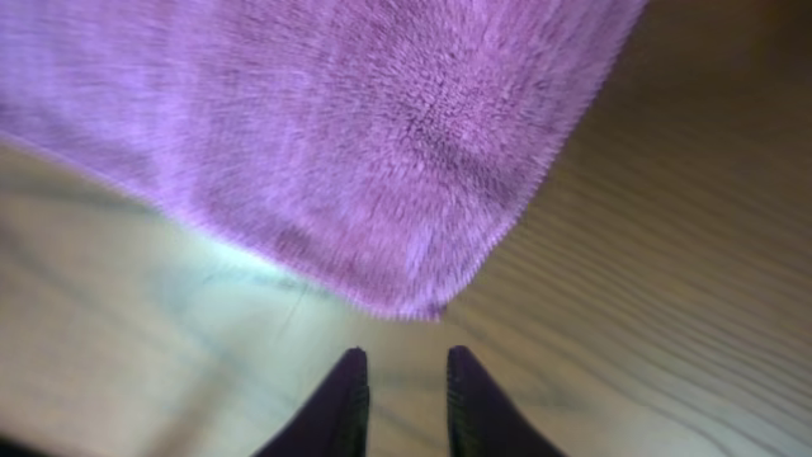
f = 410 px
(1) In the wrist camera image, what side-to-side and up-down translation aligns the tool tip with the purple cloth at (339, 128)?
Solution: 0.023m left, 0.042m up.
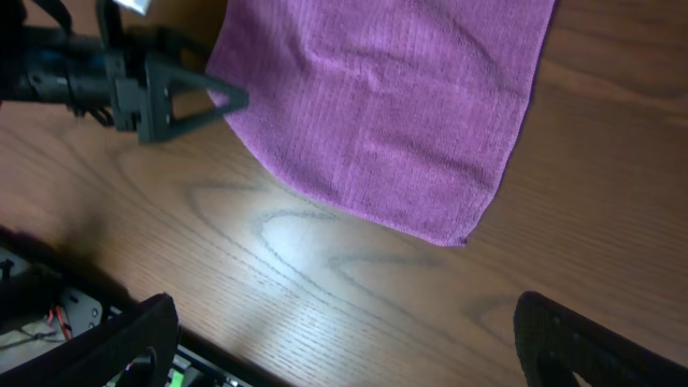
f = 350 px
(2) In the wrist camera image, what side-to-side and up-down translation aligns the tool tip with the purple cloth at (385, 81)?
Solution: 0.040m right, 0.030m up.
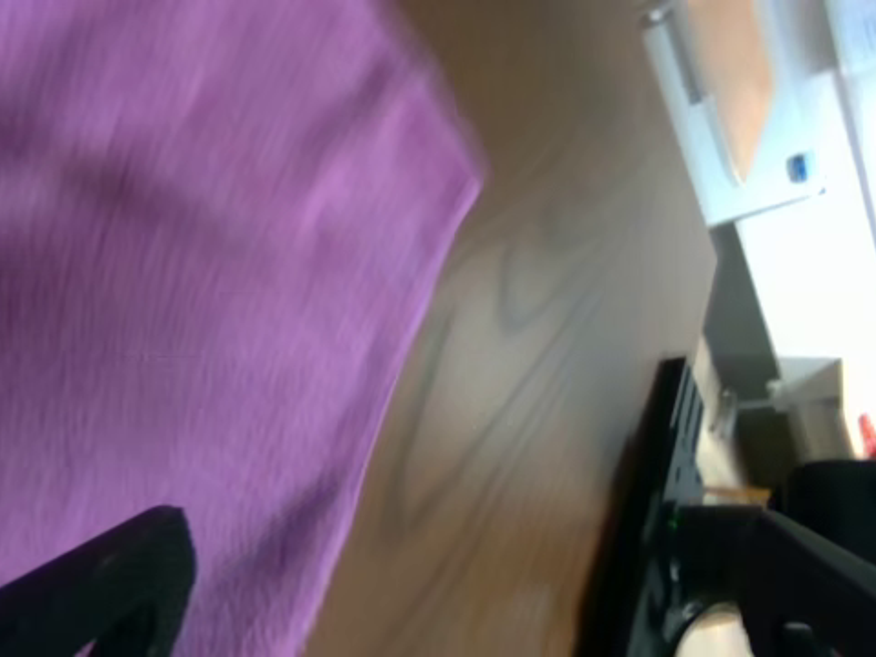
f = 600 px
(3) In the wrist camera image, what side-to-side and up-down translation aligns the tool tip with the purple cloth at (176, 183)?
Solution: 0.088m left, 0.032m up.
